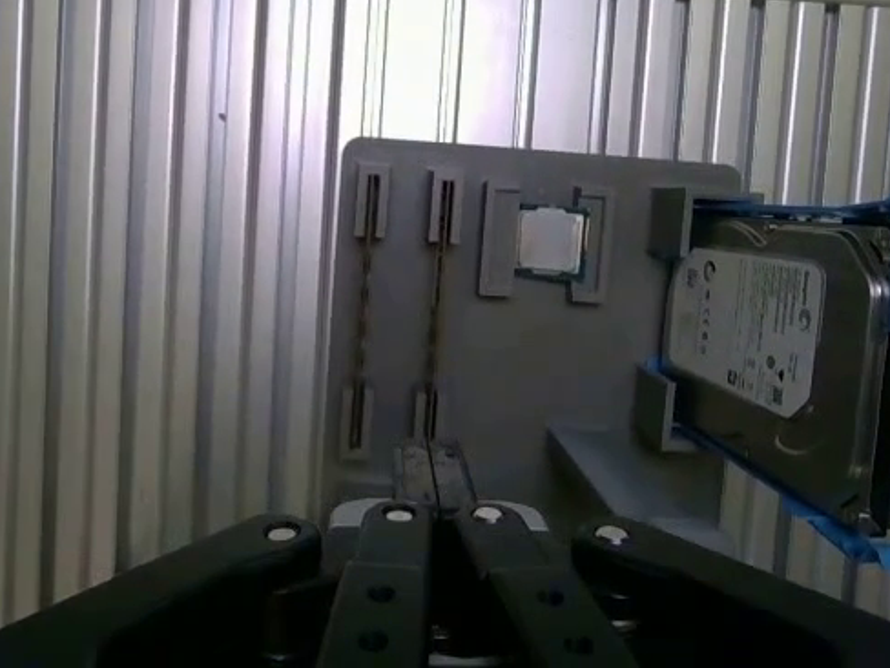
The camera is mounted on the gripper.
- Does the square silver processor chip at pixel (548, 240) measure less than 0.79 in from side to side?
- No
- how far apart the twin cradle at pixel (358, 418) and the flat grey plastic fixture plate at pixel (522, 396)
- About 3.4 in
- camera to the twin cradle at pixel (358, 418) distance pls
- About 14.0 in
